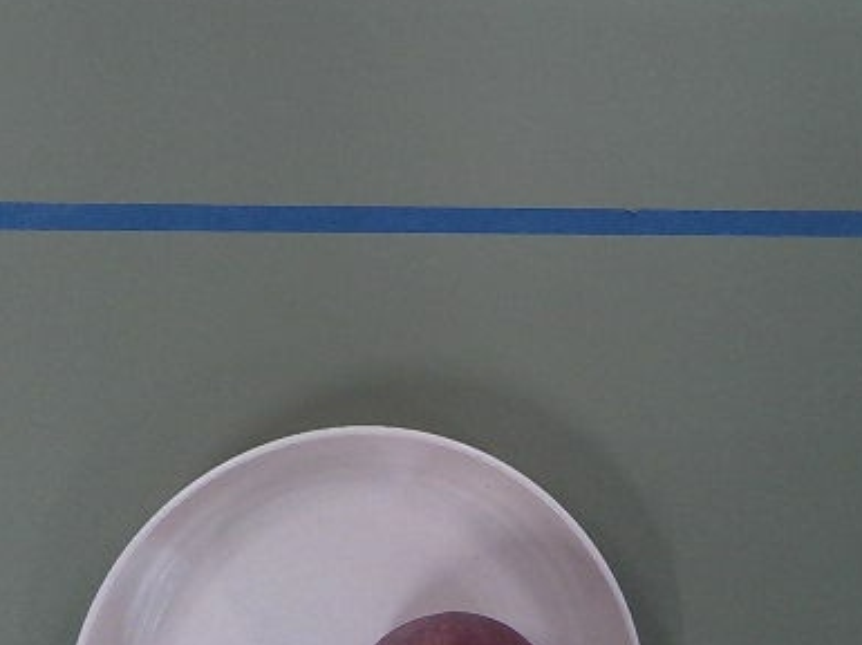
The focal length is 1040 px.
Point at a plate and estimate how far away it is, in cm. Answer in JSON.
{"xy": [233, 623], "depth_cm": 37.5}
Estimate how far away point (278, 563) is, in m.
0.377
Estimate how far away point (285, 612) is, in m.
0.377
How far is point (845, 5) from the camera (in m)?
0.409
